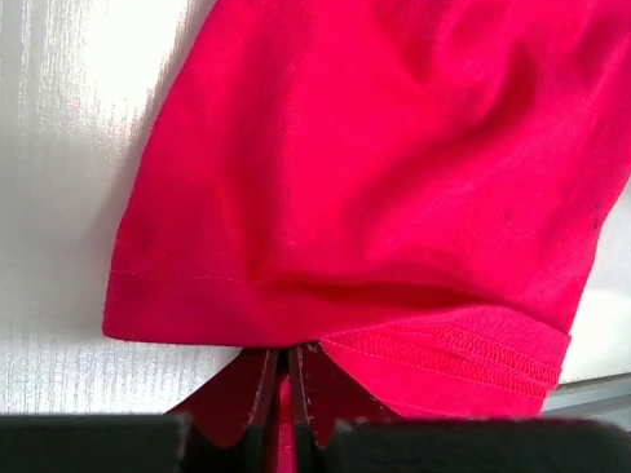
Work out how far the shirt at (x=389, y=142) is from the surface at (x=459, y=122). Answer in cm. 2.3 centimeters
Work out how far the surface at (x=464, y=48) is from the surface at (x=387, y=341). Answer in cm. 8.7 centimeters
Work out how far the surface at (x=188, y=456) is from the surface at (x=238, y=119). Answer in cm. 9.8 centimeters
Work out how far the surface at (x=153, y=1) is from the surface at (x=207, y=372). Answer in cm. 9.8 centimeters
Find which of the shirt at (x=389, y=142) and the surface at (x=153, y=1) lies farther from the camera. the shirt at (x=389, y=142)
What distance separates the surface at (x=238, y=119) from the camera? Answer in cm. 12.2 centimeters
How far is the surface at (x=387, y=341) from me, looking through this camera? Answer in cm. 15.8 centimeters
